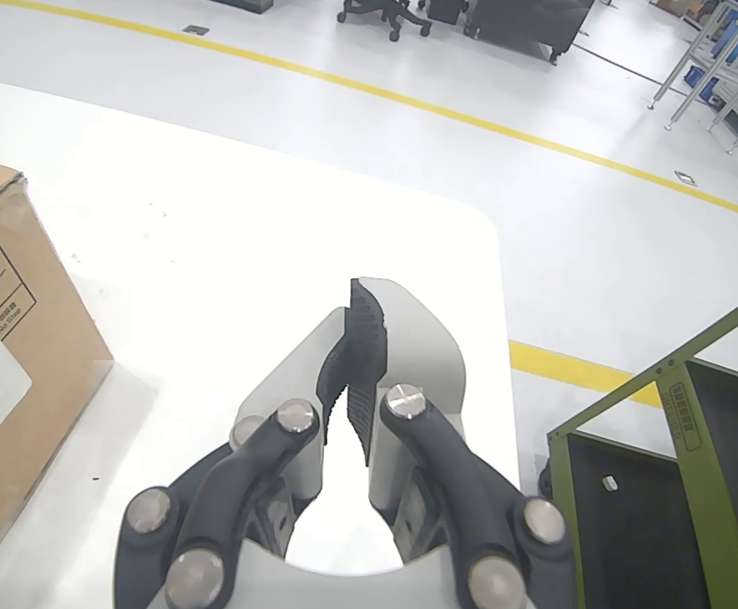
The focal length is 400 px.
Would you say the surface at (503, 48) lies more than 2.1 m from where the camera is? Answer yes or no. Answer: yes
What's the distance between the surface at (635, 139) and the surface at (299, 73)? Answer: The distance from the surface at (635, 139) to the surface at (299, 73) is 2.02 m.
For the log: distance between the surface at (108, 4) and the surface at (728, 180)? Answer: The estimated distance from the surface at (728, 180) to the surface at (108, 4) is 3.75 m.
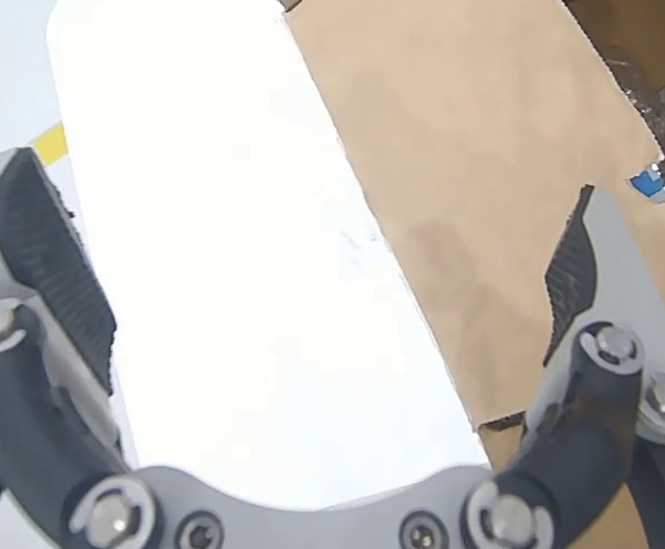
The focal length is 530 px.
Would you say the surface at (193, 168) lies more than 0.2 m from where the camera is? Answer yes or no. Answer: yes
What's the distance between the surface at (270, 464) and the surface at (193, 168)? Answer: The distance from the surface at (270, 464) to the surface at (193, 168) is 0.26 m.
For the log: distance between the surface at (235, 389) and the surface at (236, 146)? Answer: The estimated distance from the surface at (236, 146) to the surface at (235, 389) is 0.21 m.
